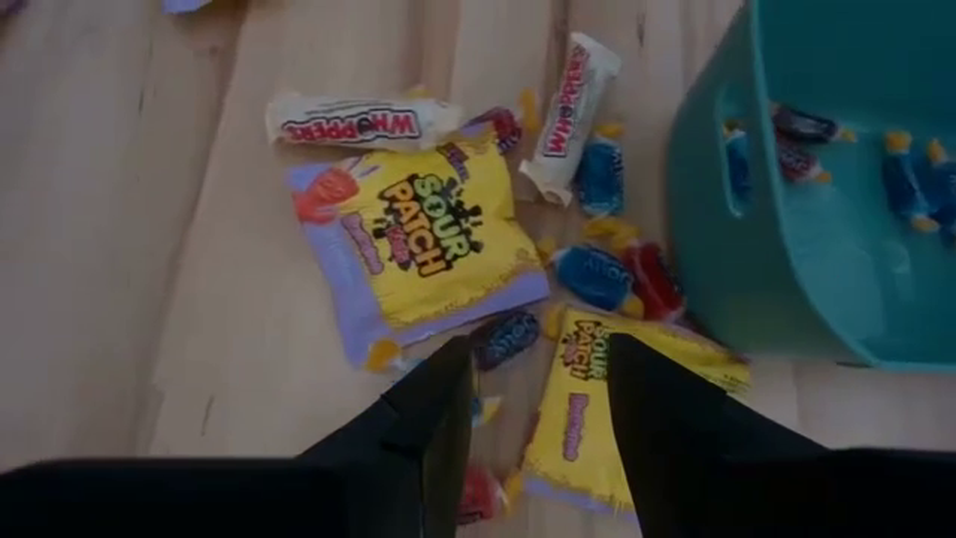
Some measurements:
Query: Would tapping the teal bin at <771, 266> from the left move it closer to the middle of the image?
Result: no
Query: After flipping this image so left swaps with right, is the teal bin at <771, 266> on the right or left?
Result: left
